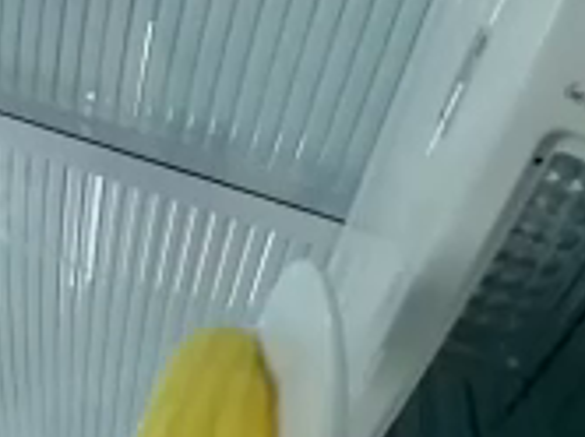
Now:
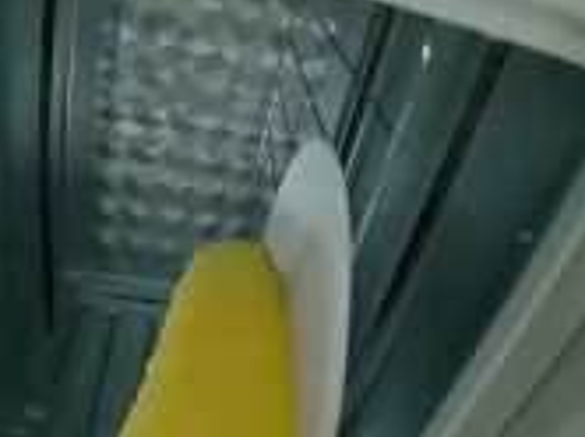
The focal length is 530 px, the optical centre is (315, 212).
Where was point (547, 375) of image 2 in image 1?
out of view
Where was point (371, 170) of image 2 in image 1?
out of view
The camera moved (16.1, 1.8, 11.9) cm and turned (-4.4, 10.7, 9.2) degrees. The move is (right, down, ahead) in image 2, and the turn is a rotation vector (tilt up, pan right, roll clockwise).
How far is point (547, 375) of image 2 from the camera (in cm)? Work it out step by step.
Same point in image 1: out of view, so can't triangulate
Estimated depth ~ 17.8 cm
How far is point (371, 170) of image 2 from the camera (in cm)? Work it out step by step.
Same point in image 1: out of view, so can't triangulate
Estimated depth ~ 32.7 cm
